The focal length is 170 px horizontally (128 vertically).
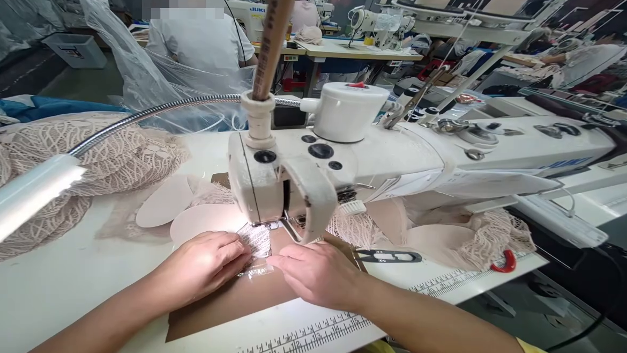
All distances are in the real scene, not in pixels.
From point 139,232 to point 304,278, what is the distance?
0.815 feet

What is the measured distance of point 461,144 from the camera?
15.7 centimetres

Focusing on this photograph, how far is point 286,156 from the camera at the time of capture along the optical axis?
102 millimetres

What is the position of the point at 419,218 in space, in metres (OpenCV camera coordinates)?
(0.199, 0.106, 0.347)

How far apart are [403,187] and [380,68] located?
6.984 feet

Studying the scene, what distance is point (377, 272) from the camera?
10.33 inches

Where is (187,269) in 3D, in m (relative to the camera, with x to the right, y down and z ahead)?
(-0.130, 0.128, 0.154)

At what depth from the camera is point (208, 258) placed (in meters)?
0.165

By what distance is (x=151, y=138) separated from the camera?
0.916 feet

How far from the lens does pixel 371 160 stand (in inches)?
4.72

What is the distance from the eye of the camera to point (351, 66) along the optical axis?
1628mm

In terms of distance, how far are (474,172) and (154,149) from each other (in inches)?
17.53

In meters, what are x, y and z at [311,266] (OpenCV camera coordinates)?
(-0.003, 0.135, 0.189)

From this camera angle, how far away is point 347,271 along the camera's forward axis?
0.205 meters

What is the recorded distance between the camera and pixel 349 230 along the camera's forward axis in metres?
0.275
